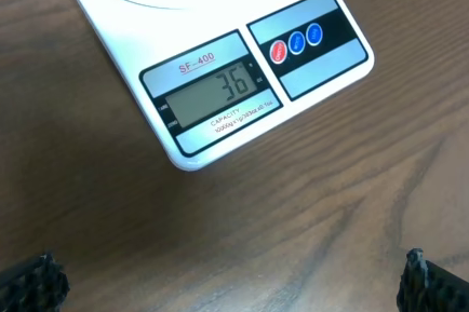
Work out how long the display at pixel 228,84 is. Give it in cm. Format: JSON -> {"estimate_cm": 5.0}
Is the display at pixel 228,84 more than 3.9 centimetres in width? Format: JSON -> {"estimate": false}
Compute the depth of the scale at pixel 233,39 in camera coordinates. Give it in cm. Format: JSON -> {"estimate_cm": 21.1}
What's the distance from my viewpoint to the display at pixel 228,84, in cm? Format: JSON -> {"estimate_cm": 20.5}
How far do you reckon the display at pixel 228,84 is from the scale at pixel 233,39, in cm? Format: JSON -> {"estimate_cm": 2.9}
